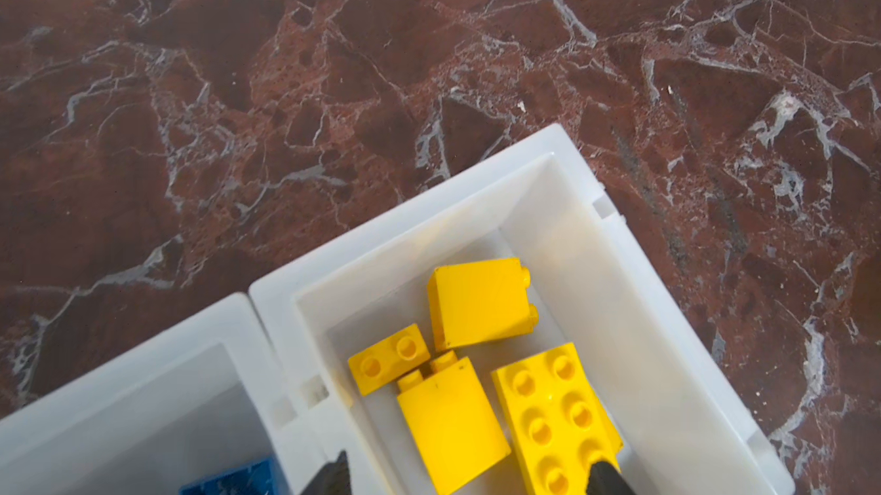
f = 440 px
[request] Width of the yellow brick at (477, 293) please.
[reply] Around 1.6 inches
[request] Can you tell how far the yellow brick at (477, 293) is from the camera?
[reply] Around 7.4 inches
